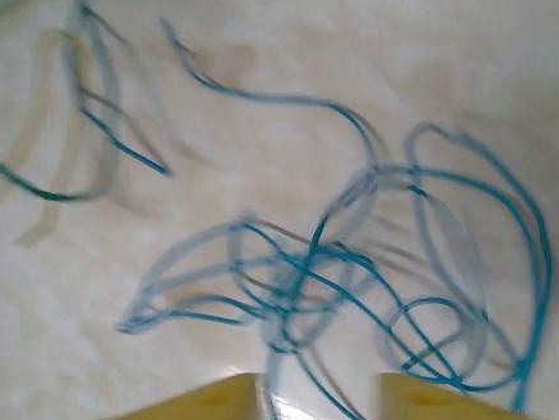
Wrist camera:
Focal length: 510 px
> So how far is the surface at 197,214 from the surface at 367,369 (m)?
0.111 m
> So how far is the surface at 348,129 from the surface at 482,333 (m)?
0.098 m
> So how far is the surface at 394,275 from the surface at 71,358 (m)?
0.188 m
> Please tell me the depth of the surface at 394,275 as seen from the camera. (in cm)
19.7 cm
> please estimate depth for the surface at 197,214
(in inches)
10.0 in
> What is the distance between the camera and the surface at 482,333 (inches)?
7.0 in
